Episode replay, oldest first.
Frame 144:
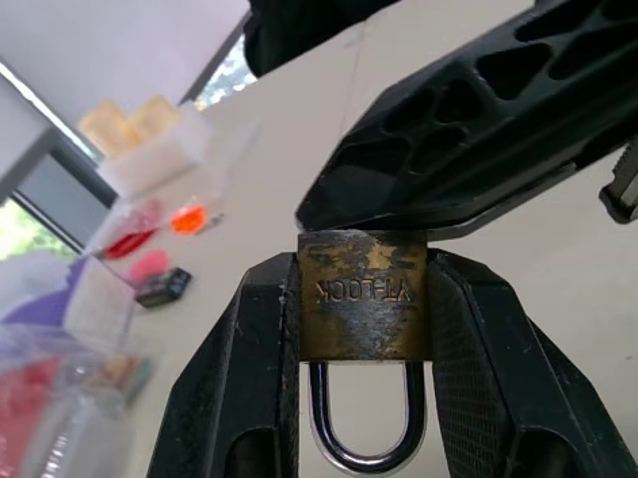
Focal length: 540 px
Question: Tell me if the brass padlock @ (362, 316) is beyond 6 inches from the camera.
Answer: No.

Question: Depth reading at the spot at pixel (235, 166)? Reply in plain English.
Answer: Around 21.9 inches.

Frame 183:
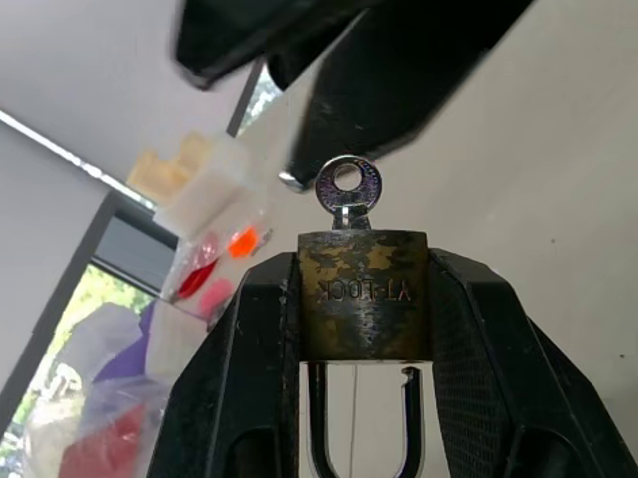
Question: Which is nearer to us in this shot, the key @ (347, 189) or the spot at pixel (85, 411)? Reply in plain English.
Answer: The key @ (347, 189), by the look of it.

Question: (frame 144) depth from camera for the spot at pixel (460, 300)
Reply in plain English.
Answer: Approximately 3.0 inches.

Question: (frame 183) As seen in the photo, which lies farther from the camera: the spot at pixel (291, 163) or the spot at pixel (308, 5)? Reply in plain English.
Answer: The spot at pixel (291, 163) is the more distant one.

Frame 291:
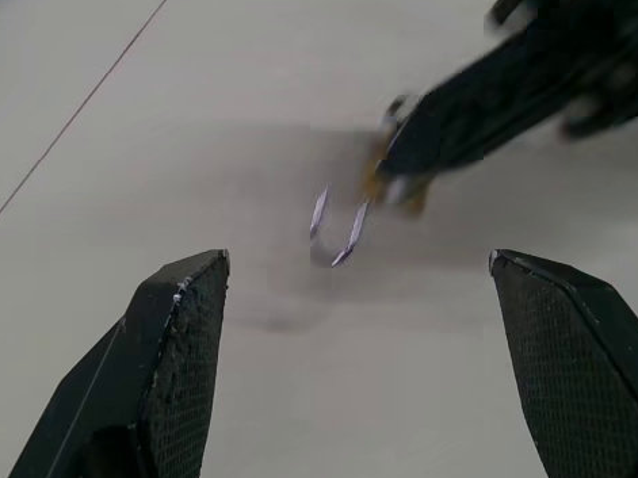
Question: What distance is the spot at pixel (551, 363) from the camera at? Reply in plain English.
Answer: I'd say 3.1 inches.

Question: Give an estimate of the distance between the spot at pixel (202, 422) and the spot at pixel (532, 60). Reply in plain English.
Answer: ~5.0 inches

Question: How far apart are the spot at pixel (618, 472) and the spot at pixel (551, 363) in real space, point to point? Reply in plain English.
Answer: I get 0.7 inches.

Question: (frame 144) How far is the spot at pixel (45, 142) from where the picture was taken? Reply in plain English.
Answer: Depth: 33.4 inches.

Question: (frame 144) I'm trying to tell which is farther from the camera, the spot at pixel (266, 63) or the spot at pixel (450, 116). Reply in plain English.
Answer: I'd go with the spot at pixel (266, 63).

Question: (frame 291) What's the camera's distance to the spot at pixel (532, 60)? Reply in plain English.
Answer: Somewhere near 5.8 inches.

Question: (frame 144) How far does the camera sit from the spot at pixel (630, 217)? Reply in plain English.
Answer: Approximately 4.7 inches.

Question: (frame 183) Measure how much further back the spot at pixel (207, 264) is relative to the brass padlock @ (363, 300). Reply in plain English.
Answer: Close to 17.9 inches.

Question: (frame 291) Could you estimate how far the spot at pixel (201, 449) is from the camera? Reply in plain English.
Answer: Maybe 3.1 inches.

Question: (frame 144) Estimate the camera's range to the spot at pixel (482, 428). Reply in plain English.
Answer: About 2.6 inches.

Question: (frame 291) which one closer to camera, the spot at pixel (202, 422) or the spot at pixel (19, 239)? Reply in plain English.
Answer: I'd say the spot at pixel (202, 422).

